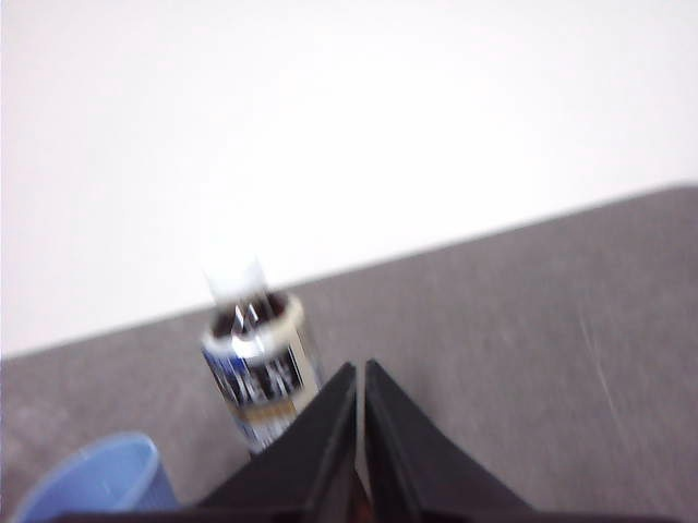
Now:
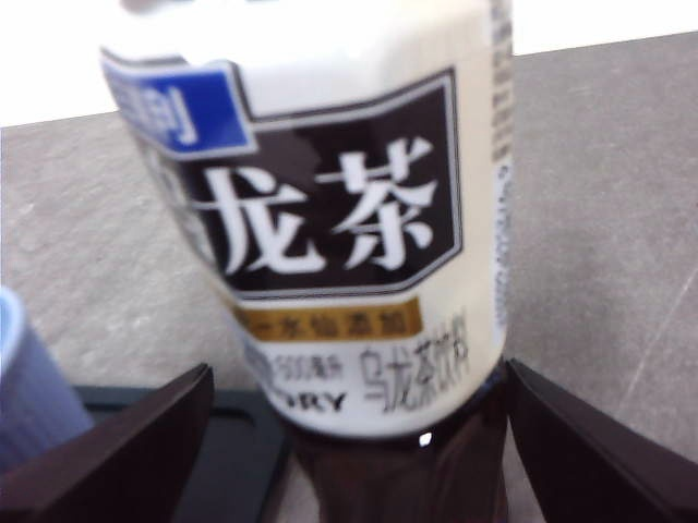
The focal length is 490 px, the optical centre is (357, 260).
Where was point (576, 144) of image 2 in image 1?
[425, 316]
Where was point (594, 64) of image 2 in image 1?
[441, 259]
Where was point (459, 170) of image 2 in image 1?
[298, 368]
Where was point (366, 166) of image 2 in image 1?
[274, 372]
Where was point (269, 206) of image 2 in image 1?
[251, 384]
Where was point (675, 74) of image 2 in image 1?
[485, 262]
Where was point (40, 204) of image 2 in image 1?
[67, 406]
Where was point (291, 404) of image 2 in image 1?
[262, 447]
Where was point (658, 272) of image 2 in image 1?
[458, 388]
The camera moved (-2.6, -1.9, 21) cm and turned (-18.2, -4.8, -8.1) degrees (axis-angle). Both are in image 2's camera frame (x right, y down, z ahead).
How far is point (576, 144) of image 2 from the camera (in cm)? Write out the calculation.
Match in image 1: (425, 316)
Lens distortion: small
Corrected for the turn = (425, 316) rotated by (18.2, 4.8, 8.1) degrees = (471, 171)
Shift in x = 471 - 576 = -105 px
Pixels from centre = 471 - 357 = 114 px
Depth = (focal length · move right - pixels from centre · move ahead) / shift = (490 · (-2.6) - 114 · 21) / (-105) = (-1274 - 2394) / (-105) = -3668 / (-105) = 34.9 cm
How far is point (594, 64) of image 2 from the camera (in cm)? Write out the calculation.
Match in image 1: (441, 259)
Lens distortion: small
Corrected for the turn = (441, 259) rotated by (18.2, 4.8, 8.1) degrees = (500, 113)
Shift in x = 500 - 594 = -94 px
Pixels from centre = 500 - 357 = 143 px
Depth = (focal length · move right - pixels from centre · move ahead) / shift = (490 · (-2.6) - 143 · 21) / (-94) = (-1274 - 3003) / (-94) = -4277 / (-94) = 45.5 cm
